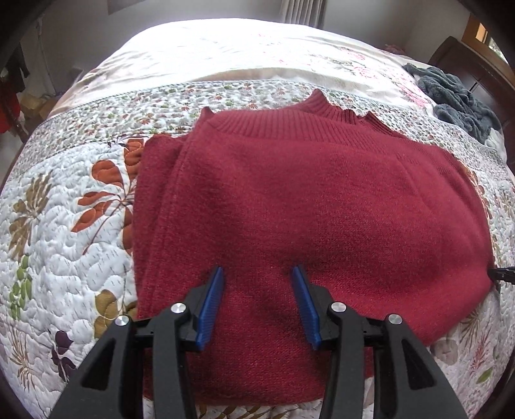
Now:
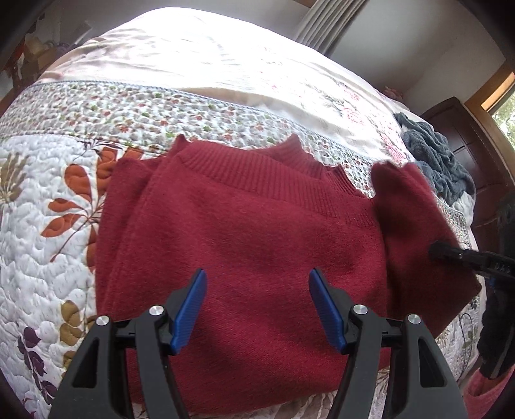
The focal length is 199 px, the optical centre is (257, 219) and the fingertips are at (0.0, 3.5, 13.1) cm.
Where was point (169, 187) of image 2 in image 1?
[206, 147]
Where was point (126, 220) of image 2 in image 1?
[164, 187]
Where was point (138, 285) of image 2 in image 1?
[187, 250]
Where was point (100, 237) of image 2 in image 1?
[137, 211]
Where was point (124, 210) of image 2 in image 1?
[159, 180]
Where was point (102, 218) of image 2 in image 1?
[136, 193]
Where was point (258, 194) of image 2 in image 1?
[300, 140]
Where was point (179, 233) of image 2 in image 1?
[226, 188]
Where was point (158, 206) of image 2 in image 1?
[198, 165]
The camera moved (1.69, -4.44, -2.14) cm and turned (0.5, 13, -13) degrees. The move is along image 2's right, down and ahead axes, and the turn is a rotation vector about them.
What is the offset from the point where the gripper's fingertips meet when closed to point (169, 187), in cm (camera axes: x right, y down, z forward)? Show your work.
Same point in image 1: (206, 147)
Lens distortion: small
Corrected for the turn = (206, 147) rotated by (-0.5, -13, 13) degrees = (174, 128)
Shift in y = 128 − 187 = -59 px
Pixels from centre = 128 − 219 = -91 px
Depth = (focal length × move down − pixels from centre × move ahead) ÷ shift = (199 × (-4.44) − (-91) × (-2.14)) ÷ (-59) = (-883.56 − 194.74) ÷ (-59) = -1078.3 ÷ (-59) = 18.3 cm
Right of the camera ≈ -8.9 cm
Down from the camera ≈ -3.2 cm
Offset = (right, down, depth) − fingertips = (-8.9, -3.2, 18.3) − (0.0, 3.5, 13.1) = (-8.9, -6.7, 5.2) cm
Between the fingers? no
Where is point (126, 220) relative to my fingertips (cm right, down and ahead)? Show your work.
Same point in image 1: (164, 187)
Lens distortion: too large to triangulate
Depth ≈ 14.3 cm
Right of the camera ≈ -11.2 cm
Down from the camera ≈ 0.1 cm
Offset = (right, down, depth) − fingertips = (-11.2, 0.1, 14.3) − (0.0, 3.5, 13.1) = (-11.2, -3.4, 1.2) cm
Between the fingers? no
